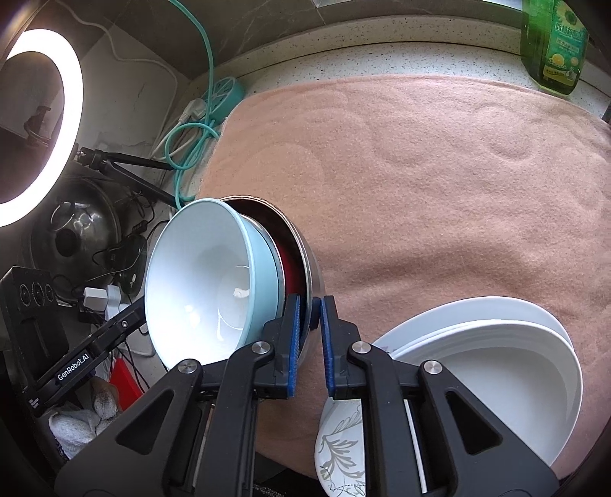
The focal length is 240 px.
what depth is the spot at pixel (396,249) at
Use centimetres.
about 16.2 centimetres
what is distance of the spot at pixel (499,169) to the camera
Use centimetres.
about 13.6 centimetres
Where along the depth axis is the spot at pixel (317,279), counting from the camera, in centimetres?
about 13.0 centimetres
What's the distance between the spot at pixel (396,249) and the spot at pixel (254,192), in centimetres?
about 15.2 centimetres
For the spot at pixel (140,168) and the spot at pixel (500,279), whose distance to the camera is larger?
the spot at pixel (140,168)
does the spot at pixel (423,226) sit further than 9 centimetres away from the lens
yes
